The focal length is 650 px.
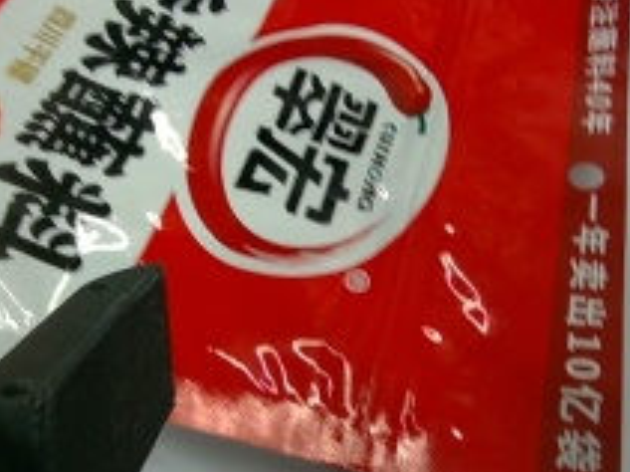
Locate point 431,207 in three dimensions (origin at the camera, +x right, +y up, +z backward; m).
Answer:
(0.027, 0.006, -0.148)

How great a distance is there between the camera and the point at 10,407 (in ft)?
0.206

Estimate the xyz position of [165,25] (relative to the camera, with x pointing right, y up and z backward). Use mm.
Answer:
(-40, 57, -181)

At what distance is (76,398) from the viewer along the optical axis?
0.226 feet

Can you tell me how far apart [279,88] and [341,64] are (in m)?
0.019

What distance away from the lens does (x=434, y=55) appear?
179 millimetres

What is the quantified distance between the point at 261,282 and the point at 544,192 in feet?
0.221

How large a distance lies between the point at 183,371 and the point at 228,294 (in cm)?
1.9

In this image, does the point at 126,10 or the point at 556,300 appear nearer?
the point at 556,300

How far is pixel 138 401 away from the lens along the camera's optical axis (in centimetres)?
8.5

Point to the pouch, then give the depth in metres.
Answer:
(297, 198), 0.152 metres

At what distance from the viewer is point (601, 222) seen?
0.138m

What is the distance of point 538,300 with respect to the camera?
0.425ft

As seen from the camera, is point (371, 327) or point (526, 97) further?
point (526, 97)

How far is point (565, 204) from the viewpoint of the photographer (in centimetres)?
14.3

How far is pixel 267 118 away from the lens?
0.166 meters

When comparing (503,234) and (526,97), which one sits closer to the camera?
(503,234)
